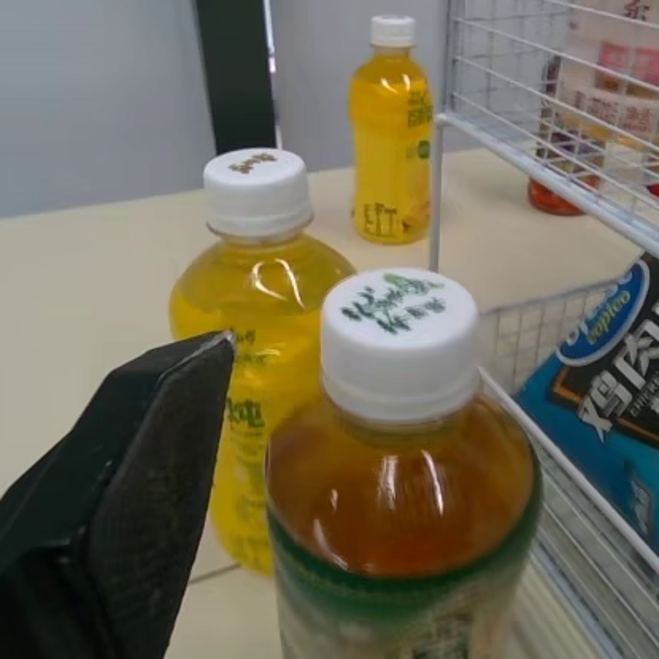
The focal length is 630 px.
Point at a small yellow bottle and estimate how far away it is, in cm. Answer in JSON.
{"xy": [404, 480], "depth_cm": 12.3}
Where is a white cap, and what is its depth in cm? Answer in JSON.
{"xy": [400, 358], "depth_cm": 10.8}
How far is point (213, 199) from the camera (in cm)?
17.6
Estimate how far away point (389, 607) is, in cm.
12.1
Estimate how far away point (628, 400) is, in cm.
22.7
